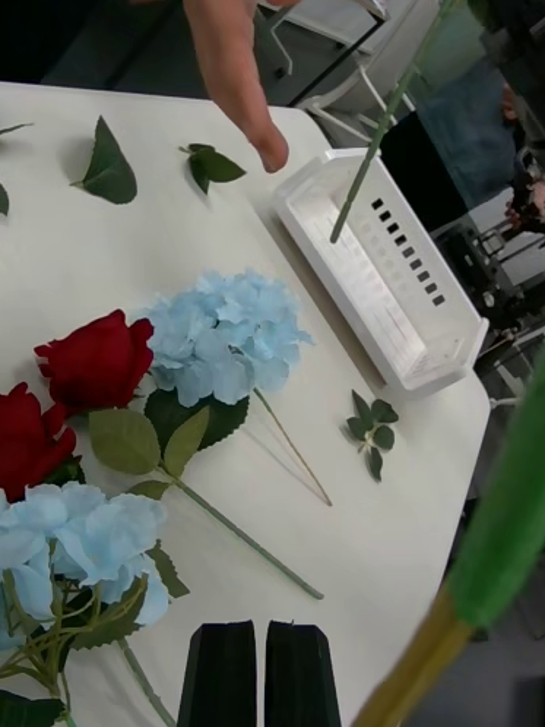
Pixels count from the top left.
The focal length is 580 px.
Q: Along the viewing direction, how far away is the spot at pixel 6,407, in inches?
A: The depth of the spot at pixel 6,407 is 13.1 inches.
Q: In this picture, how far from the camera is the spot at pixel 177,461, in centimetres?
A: The distance between the lens and the spot at pixel 177,461 is 43.3 centimetres.
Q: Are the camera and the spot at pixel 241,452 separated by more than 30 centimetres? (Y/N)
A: Y.
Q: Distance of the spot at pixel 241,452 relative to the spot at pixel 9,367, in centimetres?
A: The straight-line distance between the spot at pixel 9,367 and the spot at pixel 241,452 is 23.2 centimetres.
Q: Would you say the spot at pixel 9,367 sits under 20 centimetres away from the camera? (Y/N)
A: N.
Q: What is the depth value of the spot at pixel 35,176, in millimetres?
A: Relative to the camera, the spot at pixel 35,176 sits at a depth of 515 millimetres.
